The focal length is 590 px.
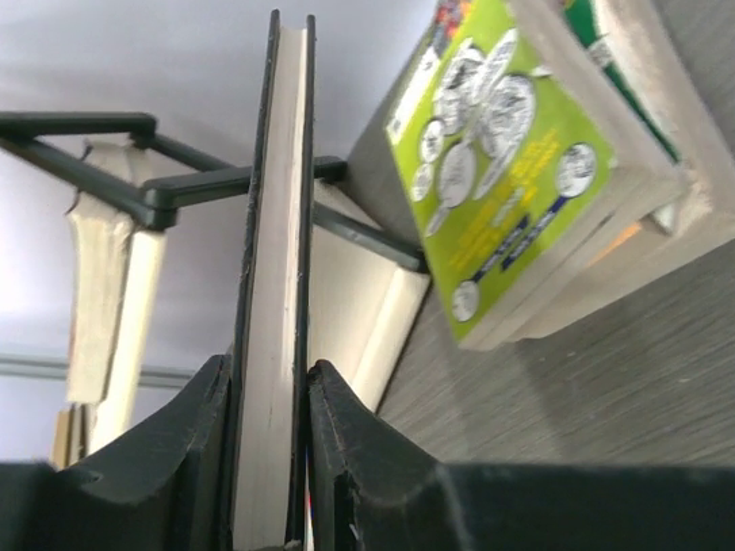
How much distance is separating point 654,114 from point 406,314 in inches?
9.07

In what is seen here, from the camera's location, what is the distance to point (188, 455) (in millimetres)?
81

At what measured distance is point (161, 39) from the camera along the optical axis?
1.714 ft

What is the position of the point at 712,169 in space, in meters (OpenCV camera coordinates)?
(0.145, -0.044, 0.274)

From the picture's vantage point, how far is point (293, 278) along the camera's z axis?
5.79 inches

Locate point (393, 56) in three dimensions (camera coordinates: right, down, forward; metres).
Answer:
(0.022, -0.211, 0.581)

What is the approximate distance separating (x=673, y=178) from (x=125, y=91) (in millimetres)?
491

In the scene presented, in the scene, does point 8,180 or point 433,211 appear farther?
point 8,180

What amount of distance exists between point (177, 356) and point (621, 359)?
814 mm

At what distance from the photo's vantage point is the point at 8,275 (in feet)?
2.479

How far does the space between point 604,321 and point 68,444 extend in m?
0.520

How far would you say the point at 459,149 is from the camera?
34.4 centimetres

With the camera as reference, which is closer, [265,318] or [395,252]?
[265,318]

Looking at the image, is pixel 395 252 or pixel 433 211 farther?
pixel 395 252

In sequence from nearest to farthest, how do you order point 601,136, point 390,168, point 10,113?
point 601,136, point 10,113, point 390,168

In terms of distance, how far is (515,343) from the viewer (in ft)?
1.261

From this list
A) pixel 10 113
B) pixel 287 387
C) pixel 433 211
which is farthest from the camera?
pixel 10 113

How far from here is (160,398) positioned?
39.34 inches

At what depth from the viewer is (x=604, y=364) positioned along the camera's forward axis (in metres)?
0.325

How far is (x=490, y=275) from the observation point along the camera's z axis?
31.0 centimetres

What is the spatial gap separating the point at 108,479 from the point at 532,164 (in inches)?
10.08

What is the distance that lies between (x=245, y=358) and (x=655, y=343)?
0.239m

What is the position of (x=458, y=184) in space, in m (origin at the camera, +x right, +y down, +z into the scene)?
(0.049, -0.051, 0.343)
